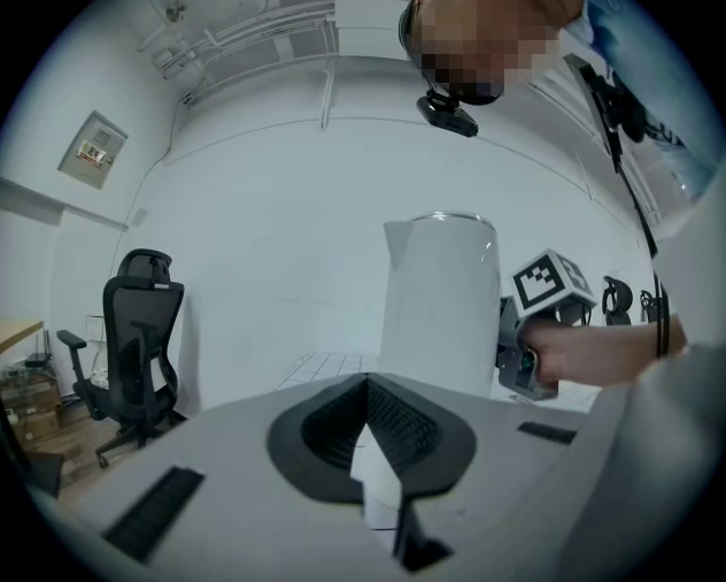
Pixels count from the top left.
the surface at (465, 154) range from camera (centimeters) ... 79
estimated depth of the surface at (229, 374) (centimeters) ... 72
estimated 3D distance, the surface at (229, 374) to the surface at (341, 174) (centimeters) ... 119
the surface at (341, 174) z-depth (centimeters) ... 78
